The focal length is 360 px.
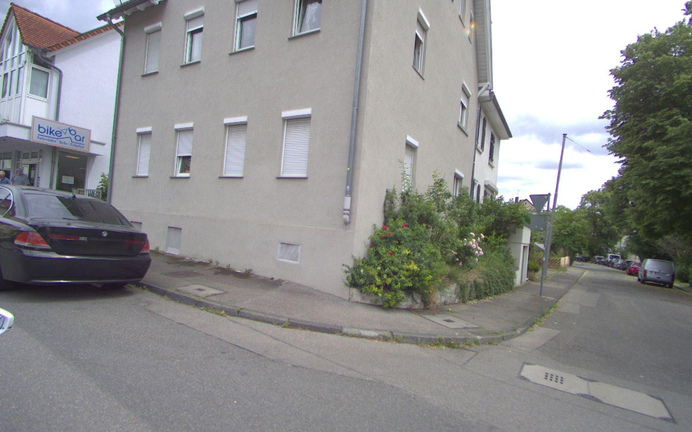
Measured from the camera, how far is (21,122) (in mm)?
14071

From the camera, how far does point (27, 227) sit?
4662 millimetres

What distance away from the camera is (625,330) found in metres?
8.17

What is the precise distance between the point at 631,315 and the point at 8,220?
1456 cm

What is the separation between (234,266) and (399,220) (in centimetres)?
401

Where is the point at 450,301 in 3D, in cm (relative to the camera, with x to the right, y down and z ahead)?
(243, 171, 839)

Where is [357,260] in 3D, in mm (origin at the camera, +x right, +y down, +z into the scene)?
(186, 622, 6708)

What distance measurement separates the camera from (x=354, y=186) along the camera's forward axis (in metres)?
6.74

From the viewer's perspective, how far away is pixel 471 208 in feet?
34.0

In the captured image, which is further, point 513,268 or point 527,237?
point 527,237

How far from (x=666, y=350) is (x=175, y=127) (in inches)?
475

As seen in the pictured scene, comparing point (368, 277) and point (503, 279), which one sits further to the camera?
point (503, 279)

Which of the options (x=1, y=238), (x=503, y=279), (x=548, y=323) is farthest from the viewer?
(x=503, y=279)

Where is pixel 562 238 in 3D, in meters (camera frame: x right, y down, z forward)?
(27.98, 1.54, 46.32)

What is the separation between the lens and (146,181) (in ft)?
33.9

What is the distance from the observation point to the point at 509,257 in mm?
14658

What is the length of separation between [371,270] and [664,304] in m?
14.3

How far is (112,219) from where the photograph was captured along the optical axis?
570cm

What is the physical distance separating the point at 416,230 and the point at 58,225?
19.5ft

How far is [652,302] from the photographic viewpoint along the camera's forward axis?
14290mm

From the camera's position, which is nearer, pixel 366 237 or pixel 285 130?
pixel 366 237

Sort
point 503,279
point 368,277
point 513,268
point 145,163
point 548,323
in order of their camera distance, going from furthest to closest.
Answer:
point 513,268
point 503,279
point 145,163
point 548,323
point 368,277

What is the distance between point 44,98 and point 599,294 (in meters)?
25.3
